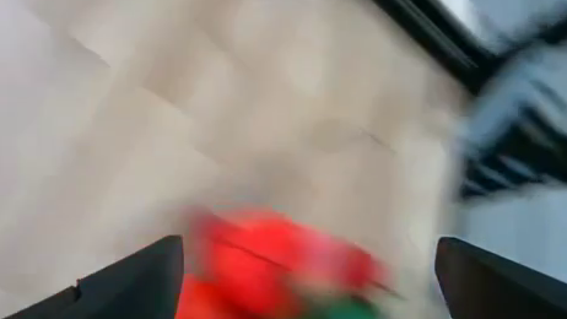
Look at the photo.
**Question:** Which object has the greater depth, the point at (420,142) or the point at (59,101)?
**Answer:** the point at (420,142)

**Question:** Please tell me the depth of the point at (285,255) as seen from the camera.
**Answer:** about 220 mm

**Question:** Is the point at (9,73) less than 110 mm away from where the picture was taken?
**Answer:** no

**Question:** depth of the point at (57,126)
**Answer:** about 241 mm

